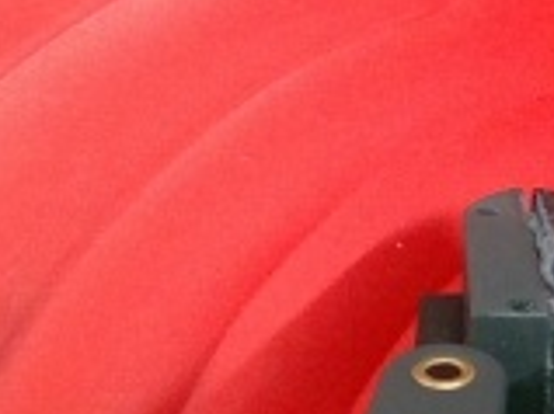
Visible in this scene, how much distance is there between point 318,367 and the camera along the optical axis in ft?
0.345

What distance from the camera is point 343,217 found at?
0.113 m

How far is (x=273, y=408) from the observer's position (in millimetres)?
99

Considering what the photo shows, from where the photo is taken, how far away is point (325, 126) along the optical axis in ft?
0.384

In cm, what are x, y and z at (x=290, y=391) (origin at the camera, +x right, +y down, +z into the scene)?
(0.2, 2.5, 10.2)

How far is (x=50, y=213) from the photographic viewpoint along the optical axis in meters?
0.103

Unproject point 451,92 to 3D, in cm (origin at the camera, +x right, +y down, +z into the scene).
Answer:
(2.9, -1.9, 12.6)

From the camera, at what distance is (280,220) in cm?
11.0

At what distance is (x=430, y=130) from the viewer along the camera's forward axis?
0.400 feet

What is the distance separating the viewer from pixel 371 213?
0.114m

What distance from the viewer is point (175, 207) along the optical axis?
0.352 feet

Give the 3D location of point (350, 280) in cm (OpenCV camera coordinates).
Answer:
(1.1, 1.1, 10.9)
